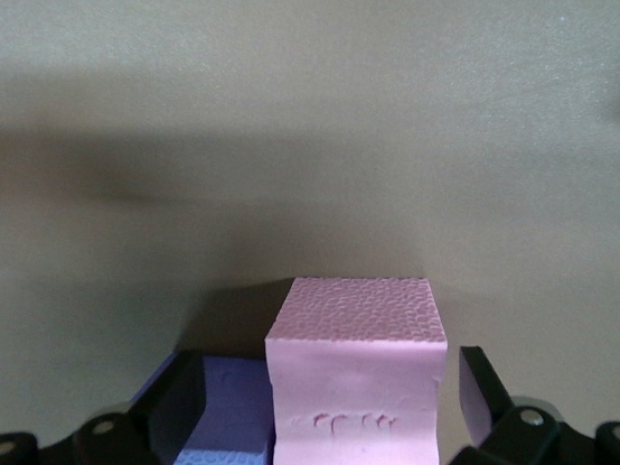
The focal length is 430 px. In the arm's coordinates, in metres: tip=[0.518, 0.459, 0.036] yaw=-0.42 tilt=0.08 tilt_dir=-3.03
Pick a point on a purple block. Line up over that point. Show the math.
Purple block: pixel (229, 420)
Going straight down, the gripper lands at: (332, 355)
Gap right in the image ≈ -0.040 m
Gap up in the image ≈ -0.024 m
Image right, in the arm's axes = (cos(yaw), sin(yaw)) = (cos(-0.42), sin(-0.42)) = (0.913, -0.408)
Image up, in the arm's axes = (-sin(yaw), cos(yaw)) = (0.408, 0.913)
Move = gap right × image right + gap up × image up = -0.040 × (0.913, -0.408) + (-0.024) × (0.408, 0.913) = (-0.046, -0.006) m
Goal = tip + move = (0.518, 0.459) + (-0.046, -0.006) = (0.472, 0.453) m
Distance to move = √((-0.046)² + (-0.006)²) = 0.046 m
Already lined up (within 0.02 m)? 0.046 ≥ 0.02, so no
